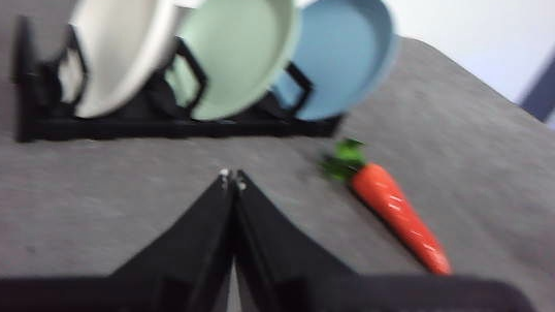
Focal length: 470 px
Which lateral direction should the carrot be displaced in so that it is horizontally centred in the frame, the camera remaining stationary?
Left.
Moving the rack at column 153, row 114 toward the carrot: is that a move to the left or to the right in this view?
Right.
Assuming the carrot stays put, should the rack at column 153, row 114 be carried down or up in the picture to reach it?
Down.
